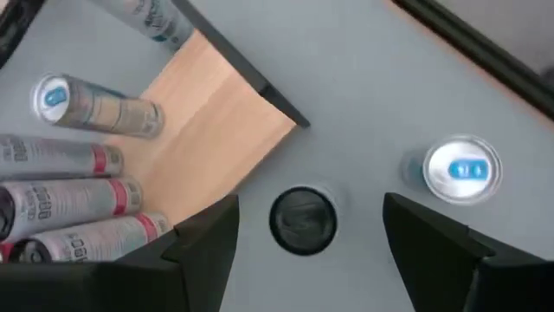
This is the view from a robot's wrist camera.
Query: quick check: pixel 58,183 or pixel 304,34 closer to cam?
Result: pixel 58,183
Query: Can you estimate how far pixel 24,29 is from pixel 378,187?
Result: 695 millimeters
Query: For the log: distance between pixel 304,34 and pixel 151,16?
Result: 204 millimeters
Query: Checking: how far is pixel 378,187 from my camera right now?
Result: 345 millimeters
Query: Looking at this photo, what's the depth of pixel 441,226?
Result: 74 millimeters
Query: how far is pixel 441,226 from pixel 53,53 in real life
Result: 665 millimeters
